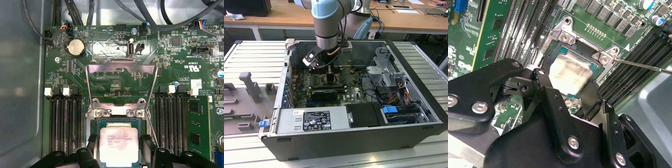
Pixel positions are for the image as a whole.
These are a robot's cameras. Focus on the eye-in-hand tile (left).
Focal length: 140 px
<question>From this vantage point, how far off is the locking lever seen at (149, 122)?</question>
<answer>0.162 metres</answer>
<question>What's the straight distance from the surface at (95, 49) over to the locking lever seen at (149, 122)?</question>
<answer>0.109 metres</answer>
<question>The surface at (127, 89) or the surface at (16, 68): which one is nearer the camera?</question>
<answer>the surface at (16, 68)</answer>
